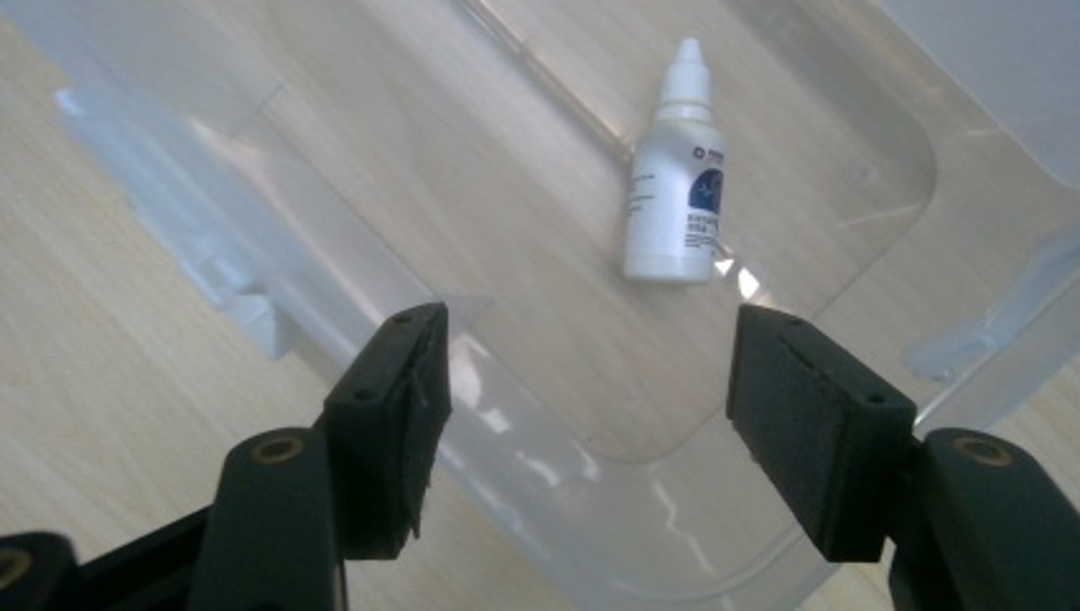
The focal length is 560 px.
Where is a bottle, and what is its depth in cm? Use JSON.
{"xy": [676, 176], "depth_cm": 18.1}
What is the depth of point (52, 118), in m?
0.227
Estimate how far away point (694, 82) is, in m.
0.187
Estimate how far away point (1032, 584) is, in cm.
4.9
